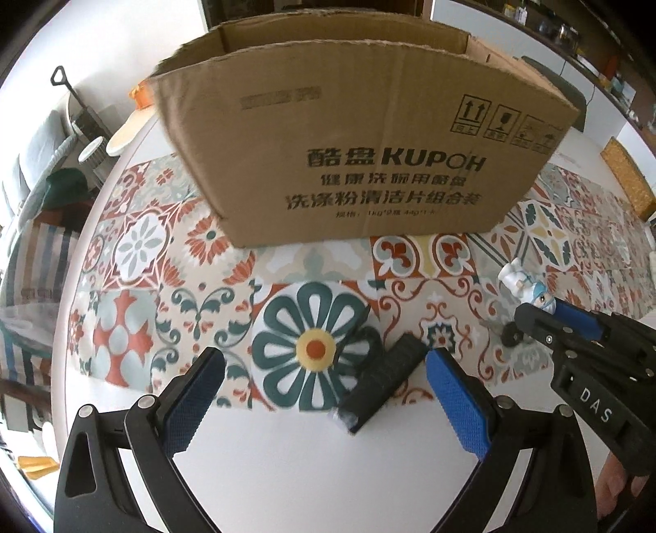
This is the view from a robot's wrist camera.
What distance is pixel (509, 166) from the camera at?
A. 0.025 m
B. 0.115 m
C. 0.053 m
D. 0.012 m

B

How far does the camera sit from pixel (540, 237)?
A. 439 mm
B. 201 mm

B

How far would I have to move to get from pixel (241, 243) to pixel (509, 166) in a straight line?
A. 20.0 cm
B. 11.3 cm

A

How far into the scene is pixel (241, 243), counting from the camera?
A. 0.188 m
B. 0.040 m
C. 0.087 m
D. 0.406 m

A

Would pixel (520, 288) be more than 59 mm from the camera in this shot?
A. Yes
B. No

A

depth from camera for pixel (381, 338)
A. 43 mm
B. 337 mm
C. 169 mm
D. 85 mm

C

